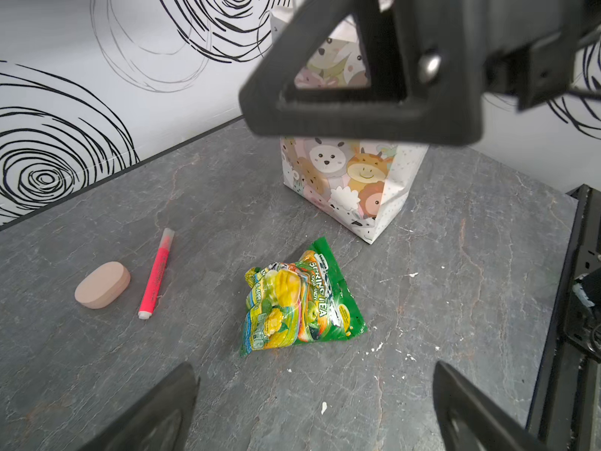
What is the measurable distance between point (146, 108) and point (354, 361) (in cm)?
57.3

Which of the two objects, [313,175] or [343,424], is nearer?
[343,424]

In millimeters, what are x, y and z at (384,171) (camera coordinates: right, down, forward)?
(112, -66, 328)

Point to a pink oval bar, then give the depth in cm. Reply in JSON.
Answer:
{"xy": [102, 284], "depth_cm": 34.3}

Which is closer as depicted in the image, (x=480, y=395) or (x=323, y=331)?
(x=480, y=395)

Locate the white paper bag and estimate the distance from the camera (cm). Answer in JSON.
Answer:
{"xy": [348, 187], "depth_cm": 36.3}

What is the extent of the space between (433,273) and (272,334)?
27.1 centimetres

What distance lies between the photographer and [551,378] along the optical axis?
305 mm

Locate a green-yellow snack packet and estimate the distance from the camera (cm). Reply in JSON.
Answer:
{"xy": [300, 301], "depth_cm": 29.9}

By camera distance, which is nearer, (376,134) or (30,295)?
(376,134)

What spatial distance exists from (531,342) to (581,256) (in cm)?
20.7

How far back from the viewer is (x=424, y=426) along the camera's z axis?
0.275 meters

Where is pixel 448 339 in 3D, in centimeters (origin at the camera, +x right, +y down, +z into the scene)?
(20.4, 14.6, 33.2)

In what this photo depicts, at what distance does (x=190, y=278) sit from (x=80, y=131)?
335mm

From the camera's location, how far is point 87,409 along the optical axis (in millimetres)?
284

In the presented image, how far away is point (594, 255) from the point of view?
1.337ft

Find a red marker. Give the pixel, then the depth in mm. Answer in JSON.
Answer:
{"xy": [156, 273], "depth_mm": 367}

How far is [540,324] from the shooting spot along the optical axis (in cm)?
34.5

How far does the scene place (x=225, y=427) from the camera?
0.275 meters

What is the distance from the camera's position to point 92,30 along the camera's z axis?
419 mm

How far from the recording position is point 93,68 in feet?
1.448
